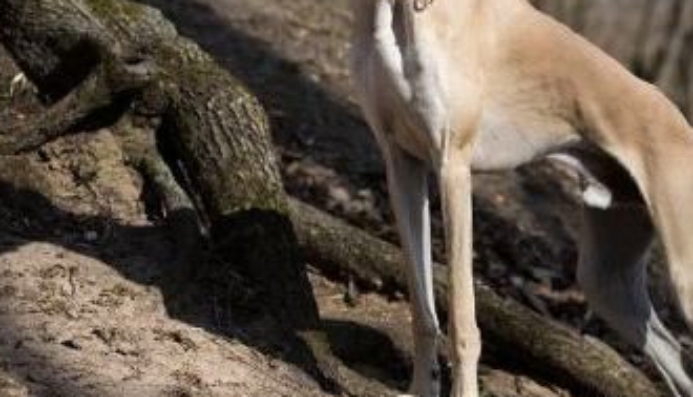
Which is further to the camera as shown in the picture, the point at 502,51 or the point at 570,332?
the point at 570,332

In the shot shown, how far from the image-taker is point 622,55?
1591 inches

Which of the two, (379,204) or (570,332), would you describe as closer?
(570,332)

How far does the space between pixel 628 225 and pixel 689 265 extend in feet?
1.88

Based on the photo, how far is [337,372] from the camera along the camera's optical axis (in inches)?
303

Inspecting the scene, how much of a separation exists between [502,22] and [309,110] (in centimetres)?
418

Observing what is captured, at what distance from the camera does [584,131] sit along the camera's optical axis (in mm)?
7333

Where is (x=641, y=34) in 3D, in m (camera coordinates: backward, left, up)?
(-32.23, -5.21, 2.89)

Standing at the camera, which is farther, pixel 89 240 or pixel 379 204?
pixel 379 204

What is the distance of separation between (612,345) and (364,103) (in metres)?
3.13

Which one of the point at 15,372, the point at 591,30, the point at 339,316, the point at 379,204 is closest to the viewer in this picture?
the point at 15,372

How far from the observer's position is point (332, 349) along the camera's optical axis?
8.14m

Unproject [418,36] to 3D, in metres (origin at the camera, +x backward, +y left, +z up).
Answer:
(-7.00, -0.28, 0.62)

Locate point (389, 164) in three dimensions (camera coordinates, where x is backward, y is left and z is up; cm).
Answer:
(-731, -17, 13)

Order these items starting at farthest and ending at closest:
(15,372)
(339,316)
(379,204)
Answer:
(379,204)
(339,316)
(15,372)

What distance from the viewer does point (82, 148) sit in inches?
329

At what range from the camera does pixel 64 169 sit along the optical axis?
8.29 m

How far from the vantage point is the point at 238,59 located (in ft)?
38.7

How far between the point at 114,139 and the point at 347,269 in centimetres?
128

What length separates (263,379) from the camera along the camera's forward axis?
7.36m

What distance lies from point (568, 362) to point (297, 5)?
5878mm

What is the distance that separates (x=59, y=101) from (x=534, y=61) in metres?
2.18

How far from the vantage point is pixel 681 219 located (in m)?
7.27
